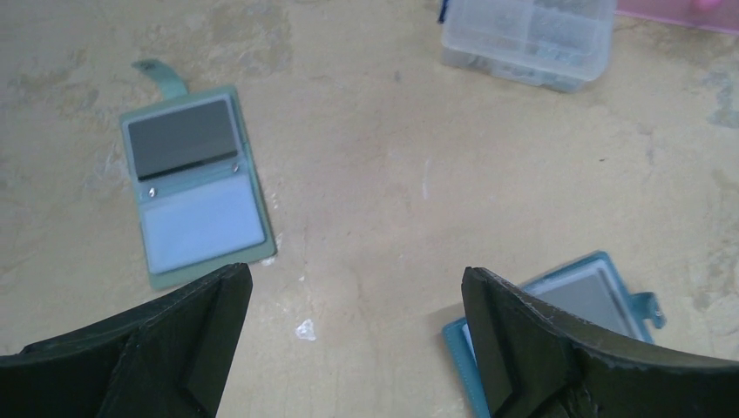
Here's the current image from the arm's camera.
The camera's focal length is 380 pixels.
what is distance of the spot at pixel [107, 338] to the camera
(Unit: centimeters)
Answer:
7.5 centimeters
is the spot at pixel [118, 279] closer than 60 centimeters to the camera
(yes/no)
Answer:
yes
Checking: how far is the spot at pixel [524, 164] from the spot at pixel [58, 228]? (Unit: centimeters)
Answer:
40.4 centimeters
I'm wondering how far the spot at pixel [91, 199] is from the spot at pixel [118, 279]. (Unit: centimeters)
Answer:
7.5 centimeters
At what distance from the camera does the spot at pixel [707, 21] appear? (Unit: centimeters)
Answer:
34.6 centimeters
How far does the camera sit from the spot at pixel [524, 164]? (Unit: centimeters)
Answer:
33.0 centimeters
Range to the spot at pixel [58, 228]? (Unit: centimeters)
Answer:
31.6 centimeters
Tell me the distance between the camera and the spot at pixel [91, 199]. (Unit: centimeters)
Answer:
32.1 centimeters
